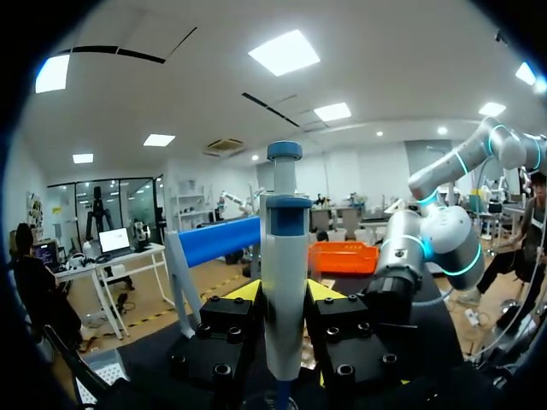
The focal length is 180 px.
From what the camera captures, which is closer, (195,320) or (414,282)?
(414,282)

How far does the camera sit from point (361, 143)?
182.55 inches

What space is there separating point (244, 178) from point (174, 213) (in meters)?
2.918

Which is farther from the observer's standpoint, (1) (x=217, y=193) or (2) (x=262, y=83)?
(1) (x=217, y=193)

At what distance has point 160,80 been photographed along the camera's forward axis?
132.4cm

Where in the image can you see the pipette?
(284, 248)

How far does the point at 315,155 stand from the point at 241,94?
3824 mm

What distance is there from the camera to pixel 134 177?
13.706 feet

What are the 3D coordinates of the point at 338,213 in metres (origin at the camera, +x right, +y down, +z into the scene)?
(1.418, -0.016, 4.406)

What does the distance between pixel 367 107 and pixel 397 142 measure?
2.500 metres

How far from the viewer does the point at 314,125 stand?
3.590 m

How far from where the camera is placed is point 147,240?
1.493 m

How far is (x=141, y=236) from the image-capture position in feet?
4.831

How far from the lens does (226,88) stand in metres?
1.912

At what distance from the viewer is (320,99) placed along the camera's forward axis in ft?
8.139

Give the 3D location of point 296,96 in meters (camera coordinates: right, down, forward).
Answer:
(0.212, -1.804, 2.356)

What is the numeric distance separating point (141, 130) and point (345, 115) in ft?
12.688

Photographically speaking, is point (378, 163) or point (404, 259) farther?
point (378, 163)
